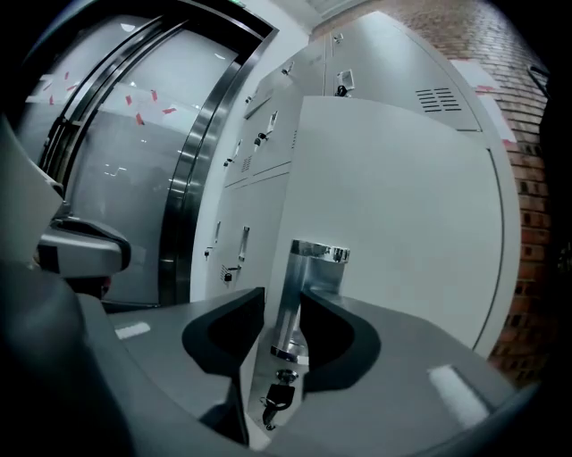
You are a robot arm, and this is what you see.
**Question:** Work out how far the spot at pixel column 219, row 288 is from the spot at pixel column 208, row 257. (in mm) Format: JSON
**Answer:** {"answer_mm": 205}

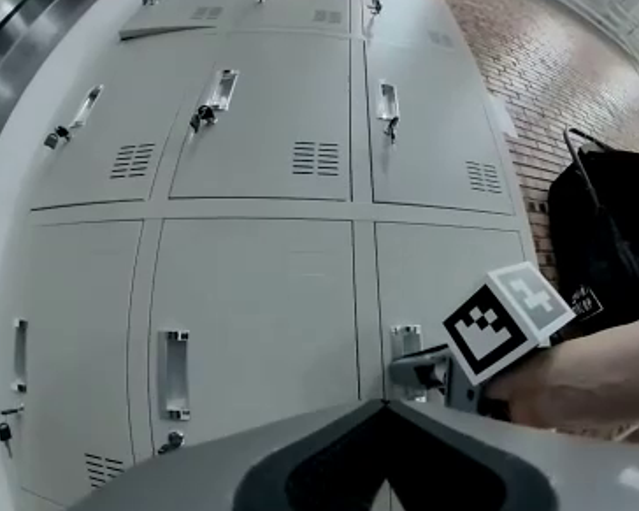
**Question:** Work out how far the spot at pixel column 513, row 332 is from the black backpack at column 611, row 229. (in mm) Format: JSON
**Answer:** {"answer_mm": 880}

